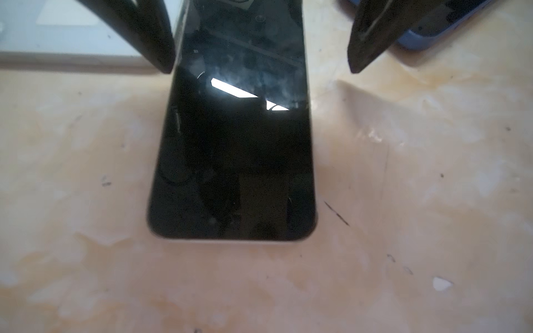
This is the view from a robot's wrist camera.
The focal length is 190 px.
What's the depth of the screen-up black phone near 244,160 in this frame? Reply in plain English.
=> The depth is 90 mm.
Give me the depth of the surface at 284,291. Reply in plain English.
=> About 78 mm.
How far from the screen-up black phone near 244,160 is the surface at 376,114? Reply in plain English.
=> ~73 mm
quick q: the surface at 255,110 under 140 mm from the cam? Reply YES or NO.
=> YES
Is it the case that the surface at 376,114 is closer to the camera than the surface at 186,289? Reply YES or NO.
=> NO
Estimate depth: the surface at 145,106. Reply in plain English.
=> Its depth is about 105 mm.
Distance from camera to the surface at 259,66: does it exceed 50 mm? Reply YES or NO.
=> YES
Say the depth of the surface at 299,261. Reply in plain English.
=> 81 mm or so.
